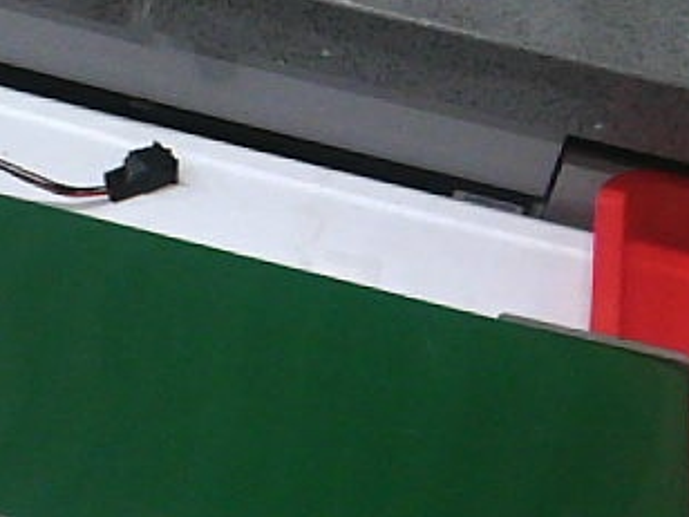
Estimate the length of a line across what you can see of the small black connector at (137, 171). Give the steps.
Physical size ≈ 3.8 cm
Edges: (106, 182), (176, 159)
Apparent size = √((176 - 106)² + (182 - 159)²) = 74 px
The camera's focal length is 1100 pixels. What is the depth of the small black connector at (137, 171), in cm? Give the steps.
Depth = focal length × physical size / apparent size = 1100 × 3.8 / 74 = 56.5 cm
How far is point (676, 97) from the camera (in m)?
0.518
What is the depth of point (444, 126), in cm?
57.5
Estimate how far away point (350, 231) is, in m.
0.566
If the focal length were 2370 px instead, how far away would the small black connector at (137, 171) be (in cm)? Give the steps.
Depth = focal length × physical size / apparent size = 2370 × 3.8 / 74 = 121.7 cm
